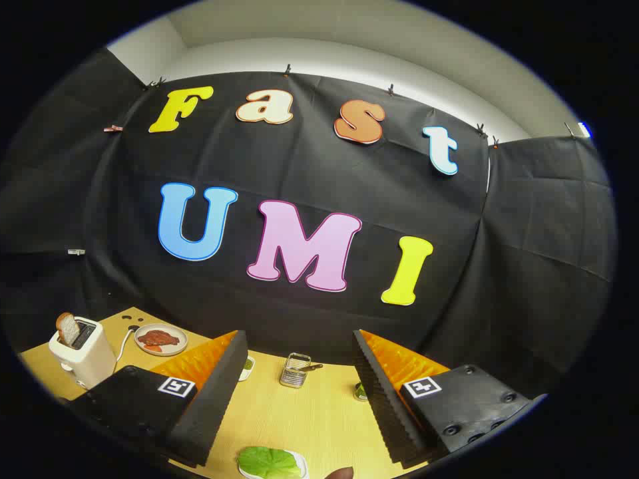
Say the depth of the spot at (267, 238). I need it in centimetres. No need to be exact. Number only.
71
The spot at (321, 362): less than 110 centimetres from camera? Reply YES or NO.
YES
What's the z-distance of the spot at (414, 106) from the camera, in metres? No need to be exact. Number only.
0.77
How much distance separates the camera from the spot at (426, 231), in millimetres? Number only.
771
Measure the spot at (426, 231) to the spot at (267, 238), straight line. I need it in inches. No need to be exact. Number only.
23
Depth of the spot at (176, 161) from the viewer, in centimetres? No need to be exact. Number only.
68
